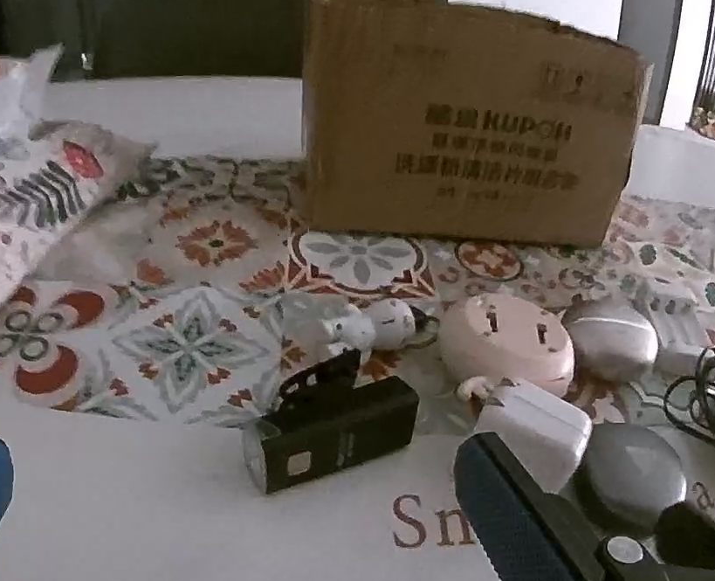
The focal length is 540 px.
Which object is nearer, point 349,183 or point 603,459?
point 603,459

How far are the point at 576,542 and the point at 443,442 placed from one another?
15.7 cm

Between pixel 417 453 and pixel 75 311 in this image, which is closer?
pixel 417 453

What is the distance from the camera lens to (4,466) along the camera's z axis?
0.291ft

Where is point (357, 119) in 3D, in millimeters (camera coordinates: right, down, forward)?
(3, -99, 304)

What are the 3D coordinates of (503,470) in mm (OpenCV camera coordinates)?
(29, 34, 96)

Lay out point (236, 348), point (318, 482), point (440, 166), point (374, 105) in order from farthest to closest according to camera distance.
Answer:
point (440, 166)
point (374, 105)
point (236, 348)
point (318, 482)

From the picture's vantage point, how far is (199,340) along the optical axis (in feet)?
0.861

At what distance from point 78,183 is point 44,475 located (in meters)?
0.206

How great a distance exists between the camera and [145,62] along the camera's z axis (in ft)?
2.274

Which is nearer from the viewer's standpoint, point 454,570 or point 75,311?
point 454,570

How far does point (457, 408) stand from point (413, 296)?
3.35 inches

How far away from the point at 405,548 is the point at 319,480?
0.045 meters

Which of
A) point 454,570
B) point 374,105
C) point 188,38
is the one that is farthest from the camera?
point 188,38

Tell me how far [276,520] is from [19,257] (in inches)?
7.81

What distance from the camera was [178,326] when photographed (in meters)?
0.268

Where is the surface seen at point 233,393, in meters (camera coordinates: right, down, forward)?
(-0.056, 0.047, 0.237)

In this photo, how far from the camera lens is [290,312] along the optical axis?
28.9cm

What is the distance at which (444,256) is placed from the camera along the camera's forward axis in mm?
354

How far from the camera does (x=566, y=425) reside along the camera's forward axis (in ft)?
0.616

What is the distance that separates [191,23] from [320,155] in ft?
1.731

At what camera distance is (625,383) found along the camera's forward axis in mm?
275

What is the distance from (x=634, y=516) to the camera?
183 mm
